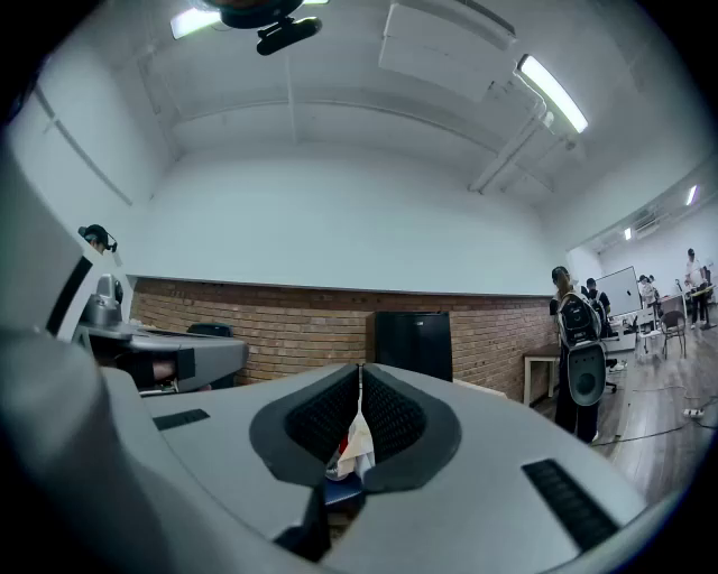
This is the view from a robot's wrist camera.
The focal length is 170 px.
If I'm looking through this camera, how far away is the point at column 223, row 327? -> About 101.0 cm.
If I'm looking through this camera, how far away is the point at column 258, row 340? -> About 110.0 cm.
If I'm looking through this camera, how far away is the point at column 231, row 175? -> About 129.4 cm.
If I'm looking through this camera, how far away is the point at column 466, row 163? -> About 176.8 cm.
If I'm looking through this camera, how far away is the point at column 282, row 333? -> About 114.5 cm.
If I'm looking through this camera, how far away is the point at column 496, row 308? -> About 150.1 cm.
